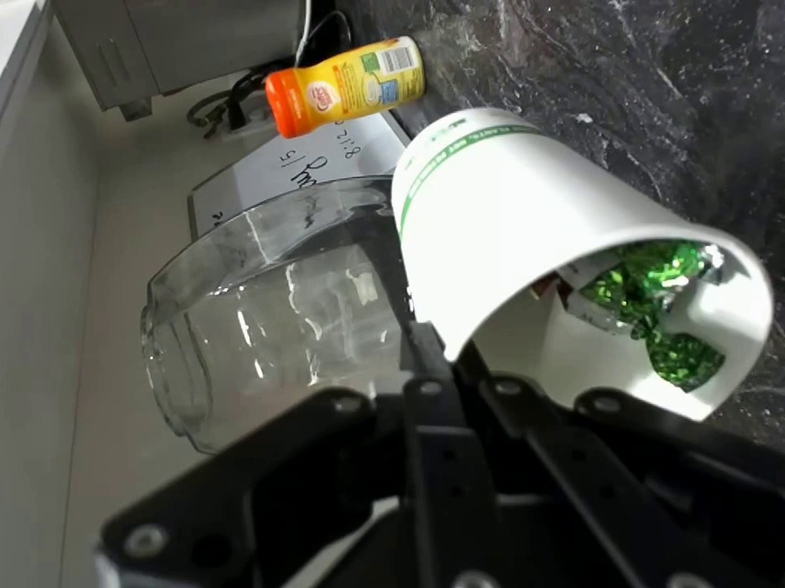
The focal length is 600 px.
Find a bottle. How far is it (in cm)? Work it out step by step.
Position in the image: (363, 80)
Endpoints: (272, 108), (421, 64)
Span in pixels = √((421 - 272)² + (108 - 64)²) = 155 px
Real span ≈ 16.8 cm
Depth = focal length · real span / span in pixels = 600 · 16.8 / 155 = 65.0 cm
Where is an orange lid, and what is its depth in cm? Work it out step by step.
Position in the image: (280, 84)
Endpoints: (277, 71), (294, 136)
Span in pixels = √((294 - 277)² + (136 - 71)²) = 67 px
Real span ≈ 7.2 cm
Depth = focal length · real span / span in pixels = 600 · 7.2 / 67 = 64.5 cm
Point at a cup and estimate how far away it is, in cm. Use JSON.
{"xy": [509, 207], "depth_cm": 14.7}
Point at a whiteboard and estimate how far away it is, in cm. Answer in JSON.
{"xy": [352, 148], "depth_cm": 85.7}
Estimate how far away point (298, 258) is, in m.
0.520
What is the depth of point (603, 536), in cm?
7.9
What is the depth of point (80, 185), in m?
1.074
